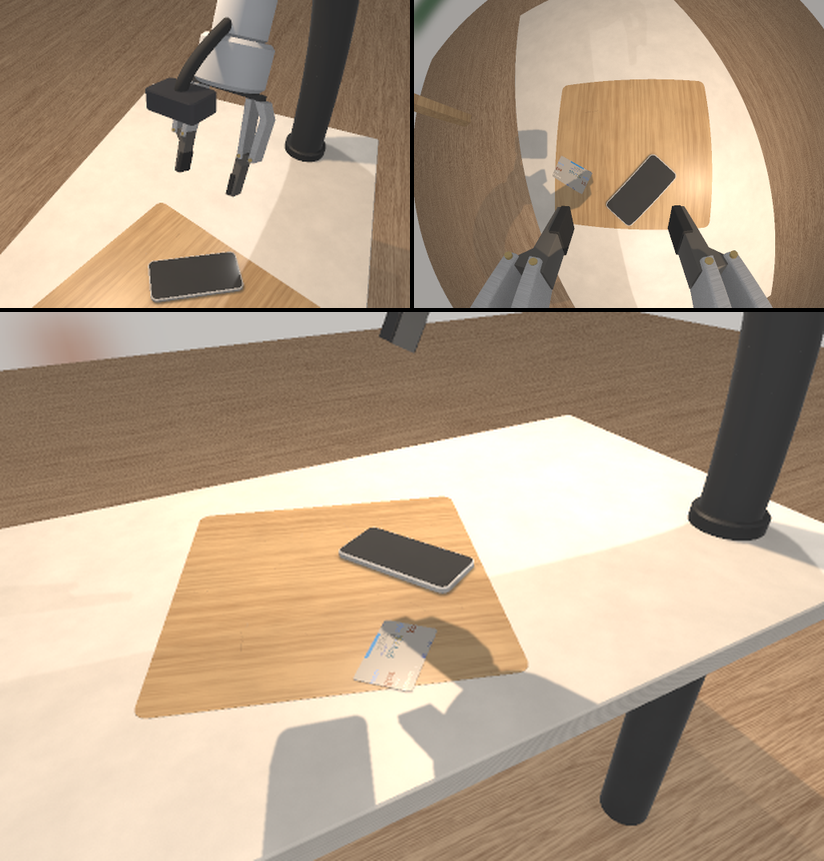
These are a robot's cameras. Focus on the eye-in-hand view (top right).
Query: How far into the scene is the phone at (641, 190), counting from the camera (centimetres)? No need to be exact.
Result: 33 cm
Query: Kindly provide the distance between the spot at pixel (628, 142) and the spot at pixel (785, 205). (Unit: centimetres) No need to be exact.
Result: 135 cm
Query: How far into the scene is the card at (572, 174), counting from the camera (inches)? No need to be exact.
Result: 14 in
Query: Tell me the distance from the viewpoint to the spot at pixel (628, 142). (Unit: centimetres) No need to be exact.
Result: 36 cm
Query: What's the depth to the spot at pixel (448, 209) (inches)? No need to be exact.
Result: 47 in
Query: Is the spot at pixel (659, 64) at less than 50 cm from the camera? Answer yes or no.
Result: yes
